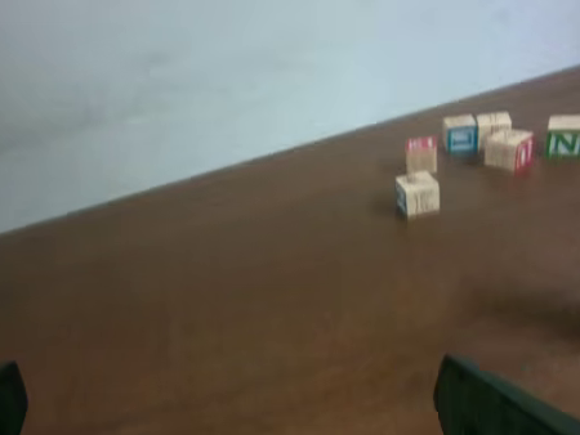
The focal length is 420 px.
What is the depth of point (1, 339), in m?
0.41
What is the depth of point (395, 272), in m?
0.35
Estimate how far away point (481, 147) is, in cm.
46.6
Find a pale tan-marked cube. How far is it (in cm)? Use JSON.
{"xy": [508, 152], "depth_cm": 41.0}
